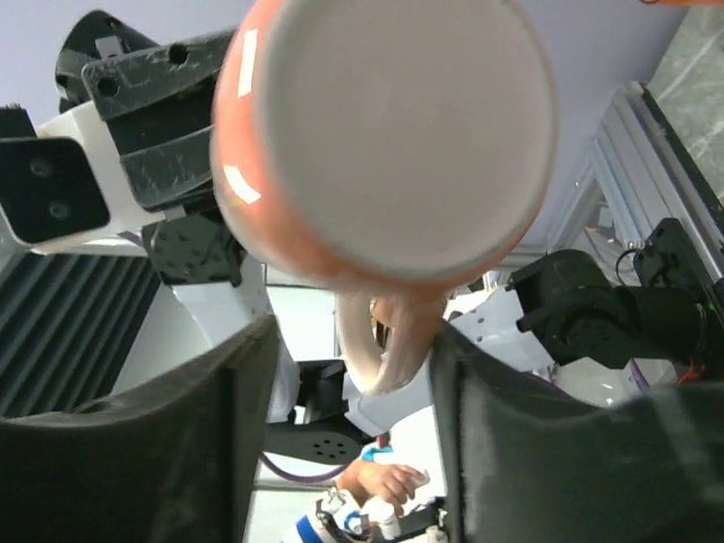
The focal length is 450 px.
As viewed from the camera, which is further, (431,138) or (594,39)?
(594,39)

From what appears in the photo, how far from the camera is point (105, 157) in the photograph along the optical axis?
7.50 inches

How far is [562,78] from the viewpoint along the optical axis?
0.516m

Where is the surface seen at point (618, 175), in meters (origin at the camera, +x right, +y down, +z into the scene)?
(0.288, -0.107, 0.513)

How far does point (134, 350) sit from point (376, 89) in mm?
3239

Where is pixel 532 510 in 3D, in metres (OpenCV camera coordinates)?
(0.024, 0.035, 0.064)

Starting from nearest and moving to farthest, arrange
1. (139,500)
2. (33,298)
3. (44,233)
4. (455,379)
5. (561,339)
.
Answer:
(139,500), (455,379), (44,233), (561,339), (33,298)

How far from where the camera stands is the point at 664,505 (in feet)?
0.127

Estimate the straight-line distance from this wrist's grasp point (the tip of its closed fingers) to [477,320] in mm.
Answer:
262

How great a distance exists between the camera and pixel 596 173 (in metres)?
0.559

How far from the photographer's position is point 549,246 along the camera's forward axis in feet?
2.357

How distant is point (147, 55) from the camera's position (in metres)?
0.178

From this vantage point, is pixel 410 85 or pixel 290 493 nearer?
pixel 410 85

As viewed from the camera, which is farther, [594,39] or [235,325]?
[594,39]

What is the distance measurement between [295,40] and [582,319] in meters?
0.310

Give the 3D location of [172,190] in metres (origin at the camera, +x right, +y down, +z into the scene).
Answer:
(-0.086, -0.034, 0.193)

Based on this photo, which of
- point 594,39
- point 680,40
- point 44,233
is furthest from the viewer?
point 594,39

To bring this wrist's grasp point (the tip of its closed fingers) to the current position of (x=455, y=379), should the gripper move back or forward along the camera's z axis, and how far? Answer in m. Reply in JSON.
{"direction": "back", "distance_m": 0.044}

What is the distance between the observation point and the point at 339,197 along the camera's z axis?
0.348ft

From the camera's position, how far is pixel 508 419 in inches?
2.70

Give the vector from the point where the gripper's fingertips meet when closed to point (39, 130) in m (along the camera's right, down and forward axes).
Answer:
(-0.137, -0.075, 0.036)

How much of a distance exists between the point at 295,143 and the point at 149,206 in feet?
0.391

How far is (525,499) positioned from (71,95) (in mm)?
277

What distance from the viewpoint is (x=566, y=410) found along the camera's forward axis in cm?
6.9

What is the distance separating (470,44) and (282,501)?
9.606 feet

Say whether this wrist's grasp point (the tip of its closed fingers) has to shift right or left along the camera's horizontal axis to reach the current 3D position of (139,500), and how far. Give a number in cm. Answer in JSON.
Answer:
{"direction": "left", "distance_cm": 2.8}

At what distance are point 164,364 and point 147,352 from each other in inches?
6.25
